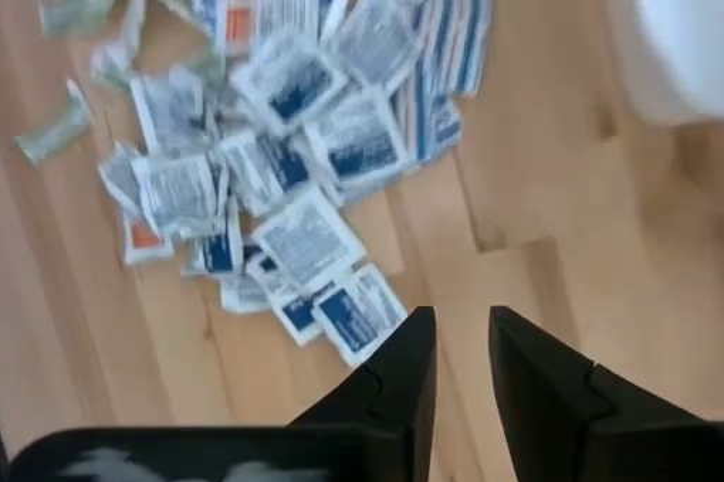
Query: Of the gripper's right or left sides in the wrist camera view, which one lacks the blue-printed packet seen at (x=293, y=78)?
Result: right
Query: To get farther from the small white packet seen at (x=359, y=311), which way should the gripper slide sideways in the camera's view, right or left?
Result: right
